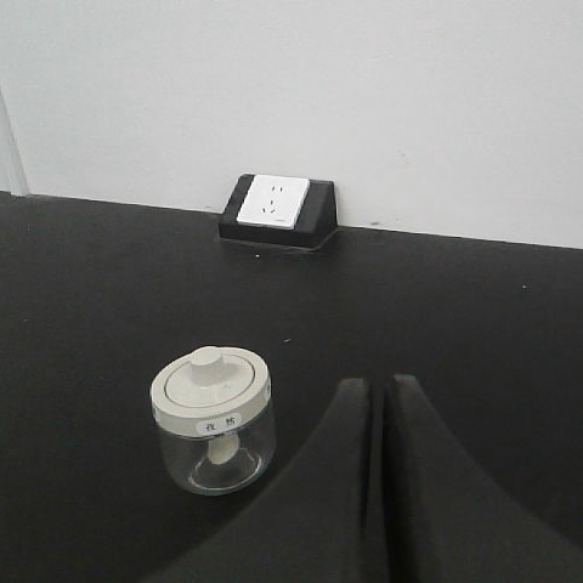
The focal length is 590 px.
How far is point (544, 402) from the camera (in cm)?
52.2
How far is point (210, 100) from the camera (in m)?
0.861
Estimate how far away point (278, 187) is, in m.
0.851
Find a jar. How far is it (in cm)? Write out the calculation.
Location: (210, 397)
Endpoints: (203, 348), (227, 492)
Apparent span = √((227 − 203)² + (492 − 348)²) = 146 px
True span ≈ 10.5 cm
Depth = focal length × true span / apparent span = 590 × 10.5 / 146 = 42.4 cm
